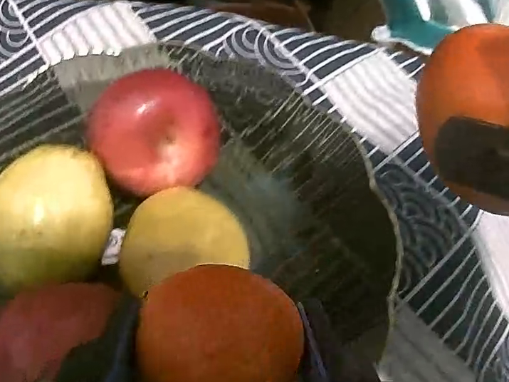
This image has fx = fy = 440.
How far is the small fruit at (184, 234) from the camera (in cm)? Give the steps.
Actual span ≈ 5.6 cm
Opposite edges: (120, 251), (238, 220)
Span in the image = √((238 - 120)² + (251 - 220)²) = 122 px
Depth = focal length × actual span / span in the image = 440 × 5.6 / 122 = 20.2 cm
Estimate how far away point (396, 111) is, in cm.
29.1
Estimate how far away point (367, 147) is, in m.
0.280
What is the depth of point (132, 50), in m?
0.257
